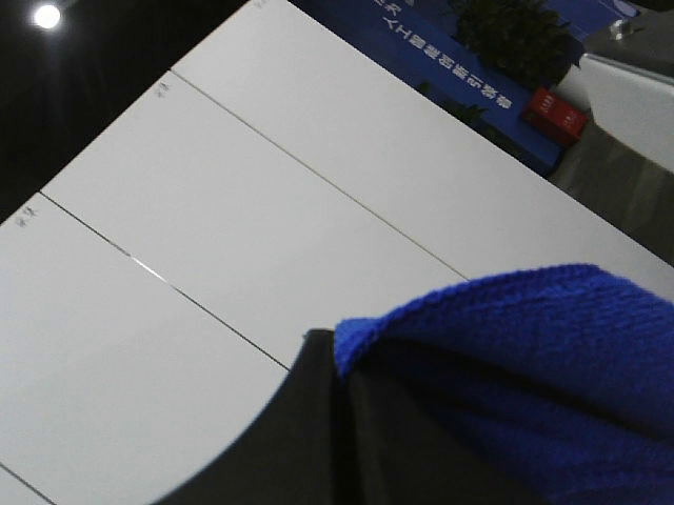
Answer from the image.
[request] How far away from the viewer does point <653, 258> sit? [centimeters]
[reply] 135.9 cm
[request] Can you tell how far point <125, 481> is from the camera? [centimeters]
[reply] 90.2 cm
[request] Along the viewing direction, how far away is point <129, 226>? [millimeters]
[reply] 1059 mm
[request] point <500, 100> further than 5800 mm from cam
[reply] nope
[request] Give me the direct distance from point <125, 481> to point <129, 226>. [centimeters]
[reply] 47.0 cm
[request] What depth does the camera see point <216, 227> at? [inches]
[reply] 43.4 in
